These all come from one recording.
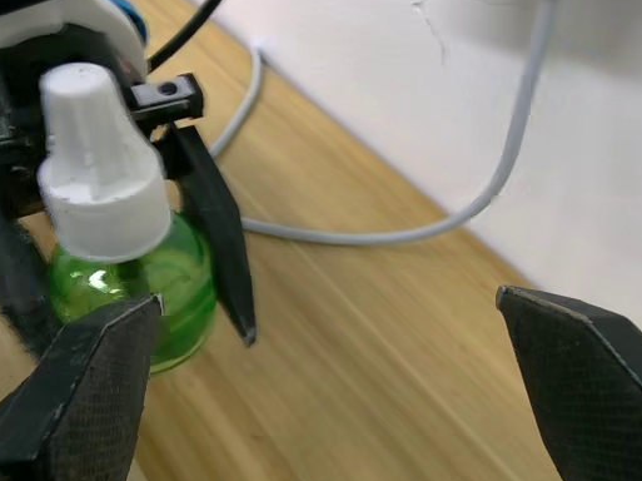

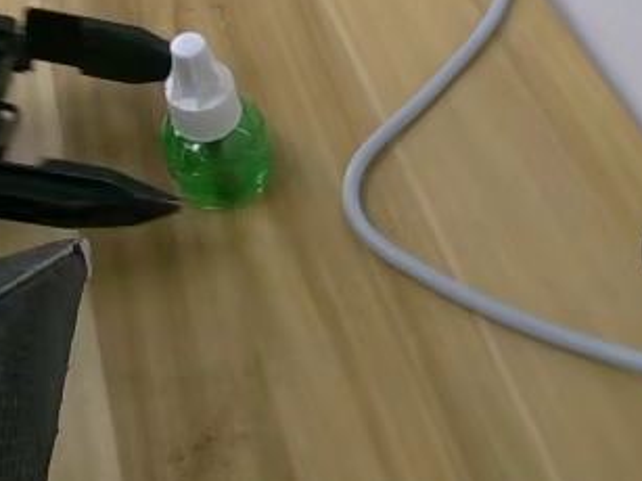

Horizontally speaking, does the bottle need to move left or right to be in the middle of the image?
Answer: right
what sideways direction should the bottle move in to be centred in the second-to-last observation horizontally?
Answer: right
